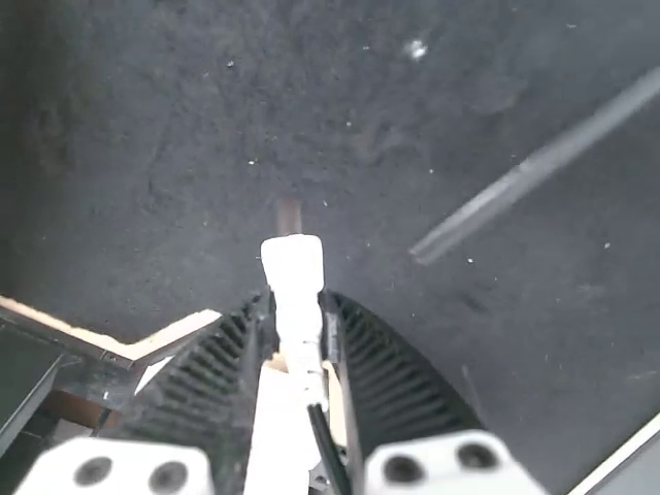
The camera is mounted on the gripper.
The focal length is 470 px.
The additional distance from the camera to point (x=411, y=180), beyond point (x=479, y=439), is 11.6cm.
The z-distance from the camera to point (x=239, y=35) is 17.1cm.
Seen from the camera, point (x=308, y=164) lies at a depth of 19.4cm.
The image puts point (x=652, y=141) at a depth of 18.0cm.
